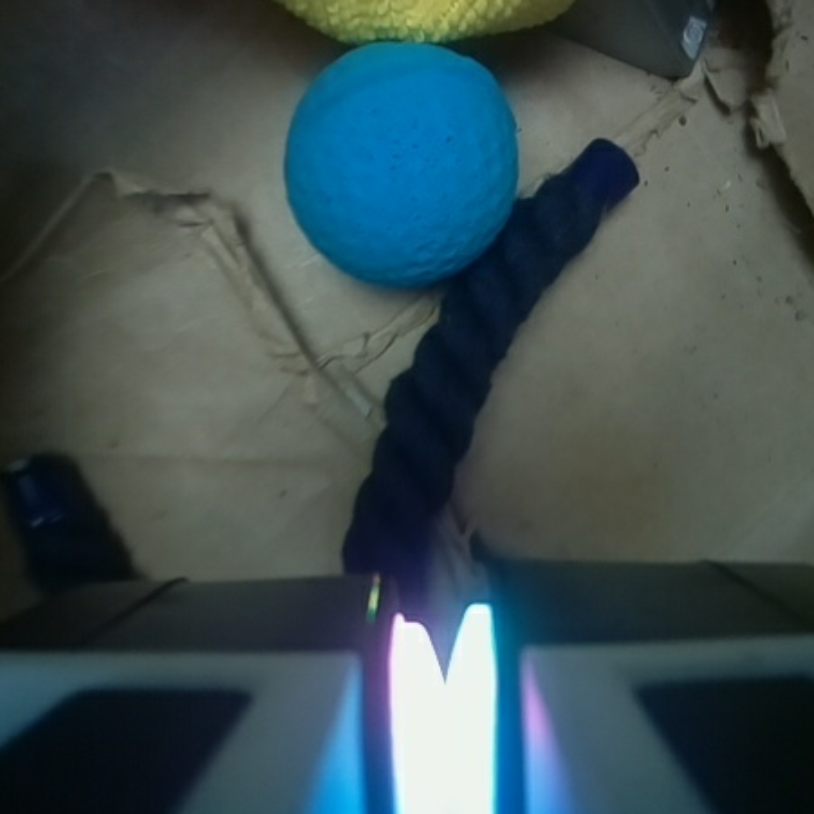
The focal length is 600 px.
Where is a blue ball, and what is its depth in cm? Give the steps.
Position in the image: (401, 166)
Edges: (401, 44), (401, 286)
Size in pixels = 286 - 44 = 242 px
Real size ≈ 4.0 cm
Depth = focal length × real size / size in pixels = 600 × 4.0 / 242 = 9.9 cm
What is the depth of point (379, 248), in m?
0.101
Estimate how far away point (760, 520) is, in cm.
14.0
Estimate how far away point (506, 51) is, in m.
0.131
